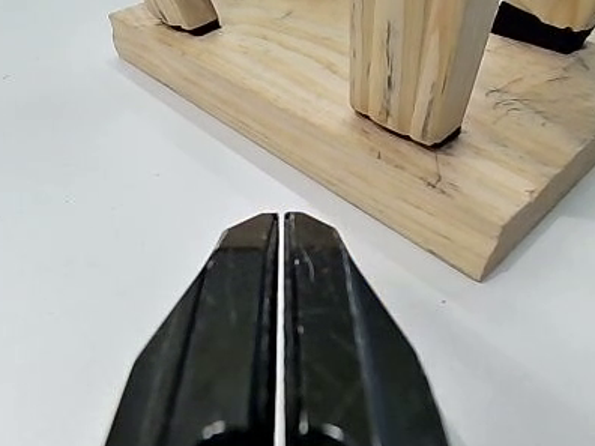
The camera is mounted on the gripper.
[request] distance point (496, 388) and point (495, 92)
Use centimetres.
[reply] It comes to 11.0 cm.
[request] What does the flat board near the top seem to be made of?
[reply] Light-coloured wood
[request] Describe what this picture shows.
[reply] Two black gripper fingers sit close together over a white surface, with a flat board holding several upright pieces just beyond them.
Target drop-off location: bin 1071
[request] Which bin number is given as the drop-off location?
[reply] Bin 1071
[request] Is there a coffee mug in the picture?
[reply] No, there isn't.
